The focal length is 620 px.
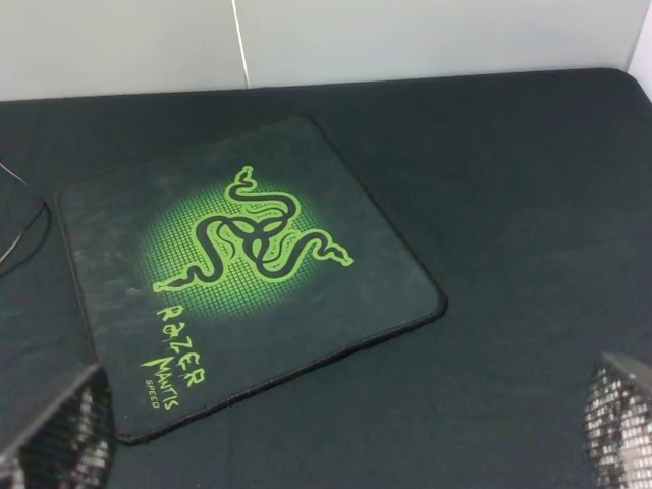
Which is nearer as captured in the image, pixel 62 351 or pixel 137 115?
pixel 62 351

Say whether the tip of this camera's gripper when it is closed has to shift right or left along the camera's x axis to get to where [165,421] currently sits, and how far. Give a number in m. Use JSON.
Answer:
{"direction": "left", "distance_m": 0.106}

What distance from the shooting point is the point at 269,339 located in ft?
1.429

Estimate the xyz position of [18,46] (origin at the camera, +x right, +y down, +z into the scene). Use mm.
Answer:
(-302, -196, 612)

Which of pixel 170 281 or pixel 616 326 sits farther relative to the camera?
pixel 170 281

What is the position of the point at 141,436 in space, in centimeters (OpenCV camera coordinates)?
(-11.8, 12.0, 39.4)

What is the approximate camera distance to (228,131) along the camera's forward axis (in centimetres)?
60.3

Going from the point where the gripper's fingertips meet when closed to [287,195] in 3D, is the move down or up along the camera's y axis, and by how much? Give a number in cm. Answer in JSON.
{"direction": "up", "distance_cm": 7.4}

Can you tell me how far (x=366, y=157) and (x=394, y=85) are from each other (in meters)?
0.118

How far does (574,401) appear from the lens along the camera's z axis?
397mm

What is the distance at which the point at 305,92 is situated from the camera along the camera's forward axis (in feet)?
2.103

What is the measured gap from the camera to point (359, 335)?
0.434m

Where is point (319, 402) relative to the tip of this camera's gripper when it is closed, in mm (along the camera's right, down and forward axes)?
(-8, 72, 285)

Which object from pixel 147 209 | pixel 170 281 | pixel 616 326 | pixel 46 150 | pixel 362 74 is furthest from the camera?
pixel 362 74

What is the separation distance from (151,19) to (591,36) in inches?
17.00

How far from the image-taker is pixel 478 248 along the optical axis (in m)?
0.487

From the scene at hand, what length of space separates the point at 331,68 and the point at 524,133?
0.204 m

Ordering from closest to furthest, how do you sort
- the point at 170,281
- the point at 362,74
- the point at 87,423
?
the point at 87,423, the point at 170,281, the point at 362,74

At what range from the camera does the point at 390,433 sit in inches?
15.31

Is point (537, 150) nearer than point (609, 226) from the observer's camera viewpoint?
No

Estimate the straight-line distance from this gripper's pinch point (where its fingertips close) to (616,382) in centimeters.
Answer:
5.0

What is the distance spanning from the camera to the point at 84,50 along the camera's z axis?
618 mm

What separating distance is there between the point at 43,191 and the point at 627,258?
0.490 meters

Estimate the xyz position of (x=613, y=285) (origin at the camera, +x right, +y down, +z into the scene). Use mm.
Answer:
(208, 28, 456)

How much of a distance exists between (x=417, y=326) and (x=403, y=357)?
27 mm

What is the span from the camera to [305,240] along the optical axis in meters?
0.497

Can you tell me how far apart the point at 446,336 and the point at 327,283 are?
0.096 meters
